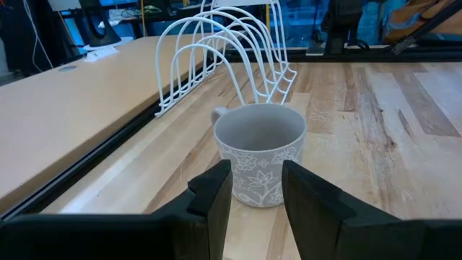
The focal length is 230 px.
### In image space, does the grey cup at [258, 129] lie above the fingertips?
Yes.

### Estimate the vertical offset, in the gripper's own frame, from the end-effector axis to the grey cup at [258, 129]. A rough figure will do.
You'd move 4 centimetres down.

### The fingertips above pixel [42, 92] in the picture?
No.

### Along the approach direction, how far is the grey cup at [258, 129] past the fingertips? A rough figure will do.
That'd be 18 centimetres.

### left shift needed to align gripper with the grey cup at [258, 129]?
No

